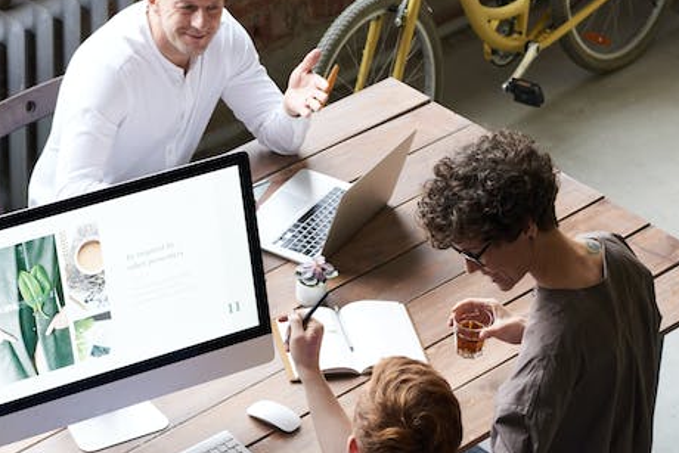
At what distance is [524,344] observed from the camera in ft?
11.6

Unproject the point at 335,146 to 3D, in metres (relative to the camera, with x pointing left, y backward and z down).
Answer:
(0.01, -4.65, -0.18)

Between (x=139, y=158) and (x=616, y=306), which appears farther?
(x=139, y=158)

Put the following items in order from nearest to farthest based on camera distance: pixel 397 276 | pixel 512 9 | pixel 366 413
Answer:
pixel 366 413 < pixel 397 276 < pixel 512 9

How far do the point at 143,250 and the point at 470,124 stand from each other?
135 cm

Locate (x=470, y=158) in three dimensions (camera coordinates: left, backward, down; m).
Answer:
(-0.23, -3.47, -0.12)

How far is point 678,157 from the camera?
243 inches

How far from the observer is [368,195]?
14.1 feet

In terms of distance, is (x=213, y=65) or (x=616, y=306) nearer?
(x=616, y=306)

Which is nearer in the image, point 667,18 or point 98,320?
point 98,320

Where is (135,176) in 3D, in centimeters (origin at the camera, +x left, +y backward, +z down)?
(47, -459, -11)

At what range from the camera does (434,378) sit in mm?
3262

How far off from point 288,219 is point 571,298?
103 cm

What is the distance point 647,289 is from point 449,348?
572mm

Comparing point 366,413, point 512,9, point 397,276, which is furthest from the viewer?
point 512,9

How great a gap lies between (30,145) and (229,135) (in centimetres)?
72

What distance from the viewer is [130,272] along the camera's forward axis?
11.9 ft

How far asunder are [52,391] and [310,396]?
47cm

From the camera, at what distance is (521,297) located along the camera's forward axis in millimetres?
4239

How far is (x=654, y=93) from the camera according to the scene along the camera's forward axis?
647cm

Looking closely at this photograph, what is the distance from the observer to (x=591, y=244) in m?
3.58

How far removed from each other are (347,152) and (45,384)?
4.11 ft

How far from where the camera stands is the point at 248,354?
12.4 ft
